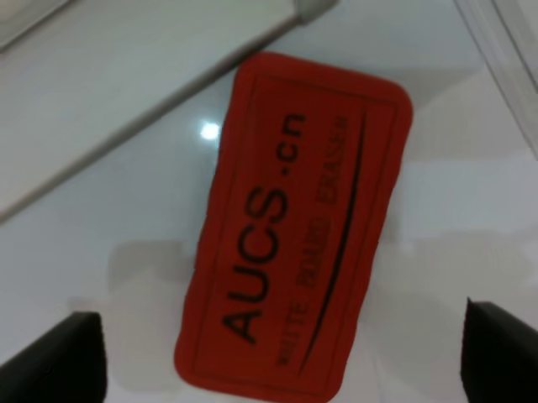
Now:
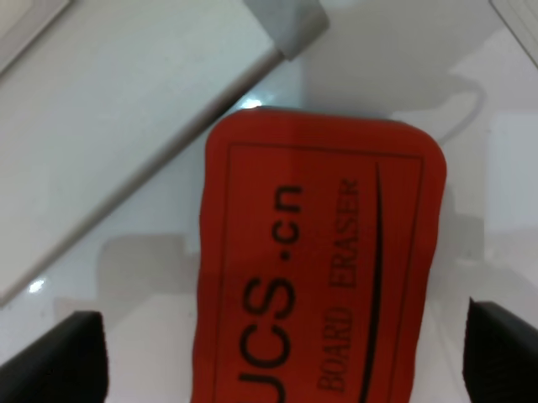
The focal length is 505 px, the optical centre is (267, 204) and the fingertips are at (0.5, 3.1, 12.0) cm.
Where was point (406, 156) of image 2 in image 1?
[383, 101]
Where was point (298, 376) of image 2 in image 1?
[281, 272]
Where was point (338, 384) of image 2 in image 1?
[311, 281]
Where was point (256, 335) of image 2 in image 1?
[252, 234]
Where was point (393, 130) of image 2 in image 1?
[377, 79]
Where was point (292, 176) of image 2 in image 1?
[300, 107]
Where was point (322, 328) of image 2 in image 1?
[305, 234]
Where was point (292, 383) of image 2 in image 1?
[275, 277]
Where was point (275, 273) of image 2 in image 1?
[274, 184]
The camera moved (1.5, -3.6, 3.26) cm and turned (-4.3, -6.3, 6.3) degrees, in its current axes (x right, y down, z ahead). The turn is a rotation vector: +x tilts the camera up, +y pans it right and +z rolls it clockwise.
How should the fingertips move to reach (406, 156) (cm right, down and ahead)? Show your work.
Same point in image 1: (383, 101)
Lens distortion: small
Without the rotation = (383, 101) rotated by (4.3, 6.3, -6.3) degrees = (431, 41)
Shift in y = 41 - 156 = -115 px
Pixels from centre = 41 - 204 = -163 px
Depth = (focal length * move down - pixels from centre * move ahead) / shift = (505 * (-3.6) - (-163) * 3.26) / (-115) = (-1818 - (-531.38)) / (-115) = -1286.62 / (-115) = 11.2 cm
Right of the camera = (x - centre x) * depth / focal length = (406 - 267) * 11.2 / 505 = 3.1 cm
Down from the camera = (y - centre y) * depth / focal length = (156 - 204) * 11.2 / 505 = -1.1 cm
From the fingertips = (right, down, depth) - fingertips = (3.1, -1.1, 11.2) - (0.5, 3.1, 12.0) = (2.6, -4.2, -0.8) cm
Would the fingertips close on that exact spot? no
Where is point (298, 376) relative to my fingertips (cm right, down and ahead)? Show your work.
Same point in image 1: (281, 272)
Lens distortion: small
Without the rotation = (281, 272) rotated by (4.3, 6.3, -6.3) degrees = (342, 229)
Shift in y = 229 - 376 = -147 px
Pixels from centre = 229 - 204 = 25 px
Depth = (focal length * move down - pixels from centre * move ahead) / shift = (505 * (-3.6) - 25 * 3.26) / (-147) = (-1818 - 81.5) / (-147) = -1899.5 / (-147) = 12.9 cm
Right of the camera = (x - centre x) * depth / focal length = (298 - 267) * 12.9 / 505 = 0.8 cm
Down from the camera = (y - centre y) * depth / focal length = (376 - 204) * 12.9 / 505 = 4.4 cm
From the fingertips = (right, down, depth) - fingertips = (0.8, 4.4, 12.9) - (0.5, 3.1, 12.0) = (0.3, 1.3, 0.9) cm
Would the fingertips close on that exact spot? maybe
